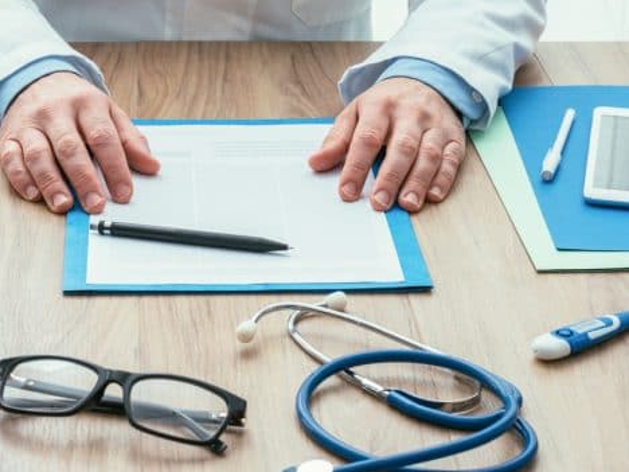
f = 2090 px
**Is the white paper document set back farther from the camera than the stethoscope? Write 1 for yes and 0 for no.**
1

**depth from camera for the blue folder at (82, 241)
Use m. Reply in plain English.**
About 1.40 m.

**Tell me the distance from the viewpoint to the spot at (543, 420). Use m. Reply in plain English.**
1.22 m from the camera.

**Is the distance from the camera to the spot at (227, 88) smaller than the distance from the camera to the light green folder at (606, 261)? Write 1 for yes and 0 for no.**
0

